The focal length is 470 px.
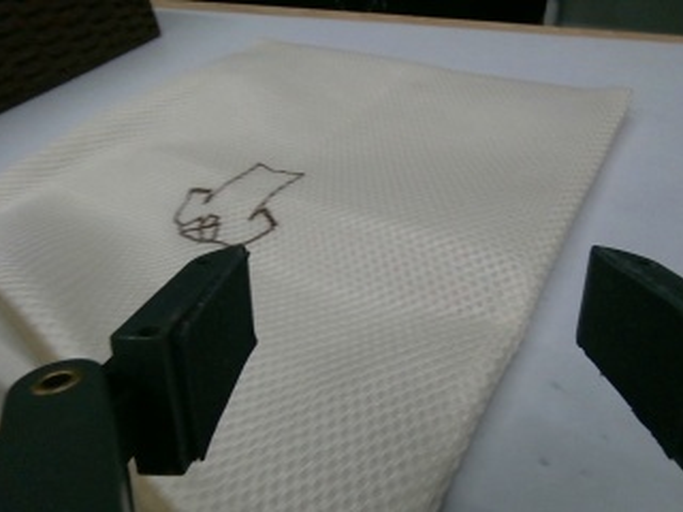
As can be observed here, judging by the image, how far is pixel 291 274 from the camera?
0.677ft

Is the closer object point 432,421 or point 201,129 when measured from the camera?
point 432,421

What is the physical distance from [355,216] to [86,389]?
174mm

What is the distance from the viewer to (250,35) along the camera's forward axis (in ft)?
1.445

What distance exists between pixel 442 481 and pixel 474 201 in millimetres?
135

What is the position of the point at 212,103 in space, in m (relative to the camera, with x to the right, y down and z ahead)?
(-0.090, -0.108, 0.333)

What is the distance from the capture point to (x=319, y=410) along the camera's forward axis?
159 millimetres

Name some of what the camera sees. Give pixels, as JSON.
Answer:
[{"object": "mesh bag", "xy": [372, 214]}]

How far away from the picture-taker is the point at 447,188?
236 mm

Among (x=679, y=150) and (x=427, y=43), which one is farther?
(x=427, y=43)

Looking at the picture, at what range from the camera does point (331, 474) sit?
0.143m

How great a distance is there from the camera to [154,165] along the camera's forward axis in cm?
28.0

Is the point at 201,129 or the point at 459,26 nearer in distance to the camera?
the point at 201,129

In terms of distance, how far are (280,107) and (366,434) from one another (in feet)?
0.748

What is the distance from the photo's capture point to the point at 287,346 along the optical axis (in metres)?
0.179

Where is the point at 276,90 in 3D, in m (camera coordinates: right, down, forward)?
(-0.045, -0.117, 0.331)

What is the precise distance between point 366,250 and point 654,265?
136 millimetres

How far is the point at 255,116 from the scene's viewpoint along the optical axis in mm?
305
